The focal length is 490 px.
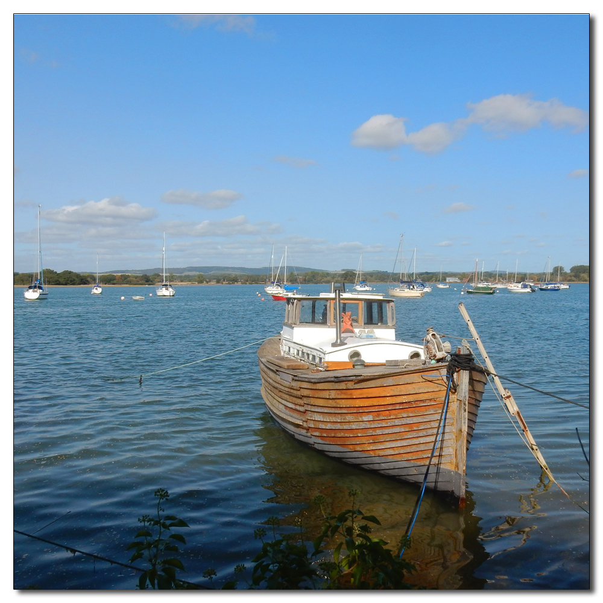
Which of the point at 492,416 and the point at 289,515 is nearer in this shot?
the point at 289,515

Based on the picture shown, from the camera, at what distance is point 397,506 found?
815cm

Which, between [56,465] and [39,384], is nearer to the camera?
[56,465]

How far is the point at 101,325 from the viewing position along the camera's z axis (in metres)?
40.1

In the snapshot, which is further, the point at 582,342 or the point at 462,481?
the point at 582,342

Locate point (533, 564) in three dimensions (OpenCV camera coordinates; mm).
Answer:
(3113, 3517, 6531)

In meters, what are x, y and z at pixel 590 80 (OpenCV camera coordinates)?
(3.09, -2.37, 5.23)

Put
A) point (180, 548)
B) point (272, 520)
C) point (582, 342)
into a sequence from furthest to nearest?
point (582, 342)
point (180, 548)
point (272, 520)

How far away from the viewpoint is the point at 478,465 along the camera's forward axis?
10.1 m

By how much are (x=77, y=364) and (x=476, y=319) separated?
35.0 m

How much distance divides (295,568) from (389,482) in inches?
199

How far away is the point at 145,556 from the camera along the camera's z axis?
22.1 ft

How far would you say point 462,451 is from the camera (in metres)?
7.56

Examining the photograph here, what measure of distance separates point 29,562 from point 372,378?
5528 mm

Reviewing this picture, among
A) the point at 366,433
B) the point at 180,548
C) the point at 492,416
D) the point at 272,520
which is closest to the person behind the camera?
the point at 272,520

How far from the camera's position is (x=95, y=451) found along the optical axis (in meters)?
10.8

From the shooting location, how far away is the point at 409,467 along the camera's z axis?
8.15 metres

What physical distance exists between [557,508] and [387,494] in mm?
2840

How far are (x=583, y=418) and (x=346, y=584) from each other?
1024 cm

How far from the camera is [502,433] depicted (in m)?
12.3

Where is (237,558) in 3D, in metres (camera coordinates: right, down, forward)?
(-0.88, 3.51, 6.68)

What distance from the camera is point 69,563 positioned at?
6.49 metres

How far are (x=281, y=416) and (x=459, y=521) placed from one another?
478cm
